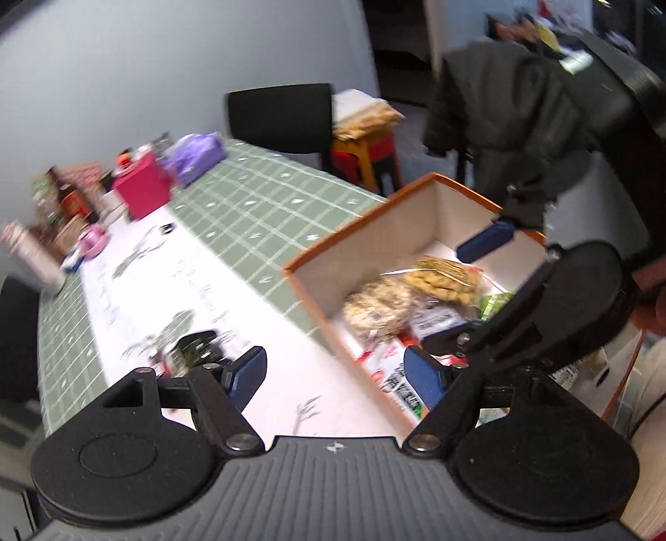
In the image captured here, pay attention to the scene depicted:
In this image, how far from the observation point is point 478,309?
303 mm

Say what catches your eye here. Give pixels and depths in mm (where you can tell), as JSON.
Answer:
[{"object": "orange-rimmed white box", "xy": [374, 217], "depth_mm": 312}, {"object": "clear puffed-rice packet", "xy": [381, 306]}, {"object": "yellow snack packet", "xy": [445, 274], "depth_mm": 305}]

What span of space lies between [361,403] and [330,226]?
0.269m

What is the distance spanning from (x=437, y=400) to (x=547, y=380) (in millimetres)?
40

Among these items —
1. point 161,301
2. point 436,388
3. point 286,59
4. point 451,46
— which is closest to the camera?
point 436,388

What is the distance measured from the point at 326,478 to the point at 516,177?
2.354 feet

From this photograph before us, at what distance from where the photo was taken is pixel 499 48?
50.2 centimetres

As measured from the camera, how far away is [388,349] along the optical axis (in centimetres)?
30.0

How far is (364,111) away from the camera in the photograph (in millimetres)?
942

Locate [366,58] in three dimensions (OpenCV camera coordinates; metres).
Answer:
(0.147, -1.020, 1.173)

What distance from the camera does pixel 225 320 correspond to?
402 mm

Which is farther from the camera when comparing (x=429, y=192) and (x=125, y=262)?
(x=125, y=262)

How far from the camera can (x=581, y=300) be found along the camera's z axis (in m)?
0.089

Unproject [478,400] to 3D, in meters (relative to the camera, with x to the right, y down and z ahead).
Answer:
(0.043, 0.036, 0.080)

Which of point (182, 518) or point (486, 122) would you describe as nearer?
point (182, 518)

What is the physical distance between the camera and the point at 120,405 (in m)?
0.070

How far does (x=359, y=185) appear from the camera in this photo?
1110 mm

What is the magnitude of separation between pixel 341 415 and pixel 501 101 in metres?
0.661
